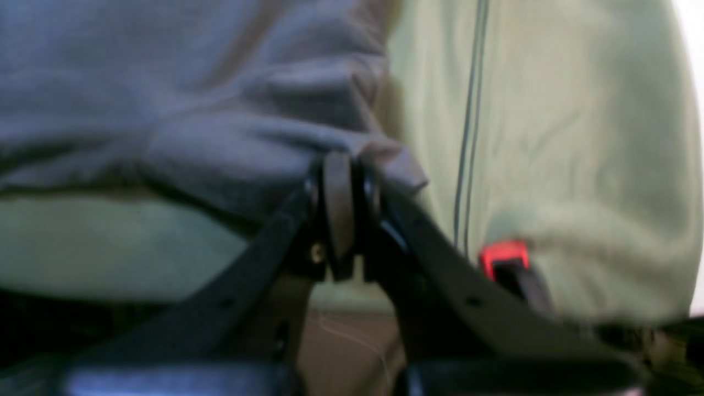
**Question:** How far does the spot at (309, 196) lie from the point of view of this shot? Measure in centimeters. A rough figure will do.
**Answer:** 9 centimeters

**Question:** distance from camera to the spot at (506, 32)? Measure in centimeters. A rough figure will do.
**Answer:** 23 centimeters

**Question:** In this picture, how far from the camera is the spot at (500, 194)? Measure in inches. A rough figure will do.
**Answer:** 8 inches

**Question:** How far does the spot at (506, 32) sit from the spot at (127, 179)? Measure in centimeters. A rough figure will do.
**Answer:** 28 centimeters

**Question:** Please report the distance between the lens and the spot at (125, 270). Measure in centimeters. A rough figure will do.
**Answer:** 19 centimeters

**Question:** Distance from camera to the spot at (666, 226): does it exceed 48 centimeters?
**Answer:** Nope

